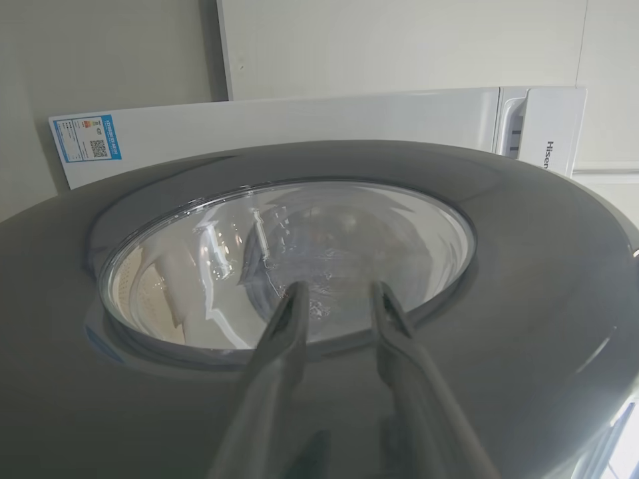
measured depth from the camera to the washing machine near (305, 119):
0.43 metres
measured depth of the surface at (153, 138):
0.46 metres
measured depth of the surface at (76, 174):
0.48 metres
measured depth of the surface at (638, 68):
0.78 metres
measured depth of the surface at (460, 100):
0.40 metres
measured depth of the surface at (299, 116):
0.43 metres
